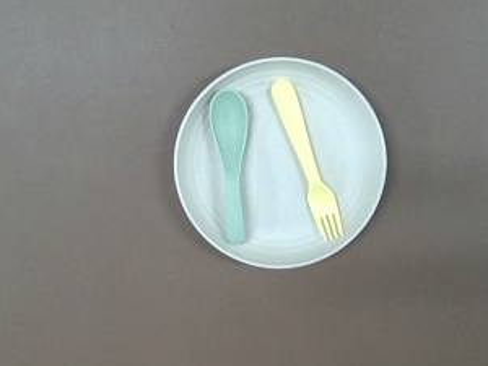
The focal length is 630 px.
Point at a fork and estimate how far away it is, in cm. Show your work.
Position in the image: (322, 202)
Edges: (281, 80), (334, 238)
Size in the image = √((334 − 281)² + (238 − 80)²) = 167 px
Actual size ≈ 16.0 cm
Depth = focal length × actual size ÷ size in the image = 630 × 16.0 ÷ 167 = 60.4 cm
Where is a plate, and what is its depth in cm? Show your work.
Position in the image: (287, 239)
Edges: (174, 162), (386, 162)
Size in the image = 386 − 174 = 212 px
Actual size ≈ 20.2 cm
Depth = focal length × actual size ÷ size in the image = 630 × 20.2 ÷ 212 = 60.0 cm
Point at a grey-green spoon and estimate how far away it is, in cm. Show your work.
Position in the image: (228, 109)
Edges: (229, 90), (229, 243)
Size in the image = 243 − 90 = 153 px
Actual size ≈ 14.8 cm
Depth = focal length × actual size ÷ size in the image = 630 × 14.8 ÷ 153 = 60.9 cm
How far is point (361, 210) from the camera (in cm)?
61.1
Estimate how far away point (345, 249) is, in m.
0.633
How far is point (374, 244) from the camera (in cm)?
63.1
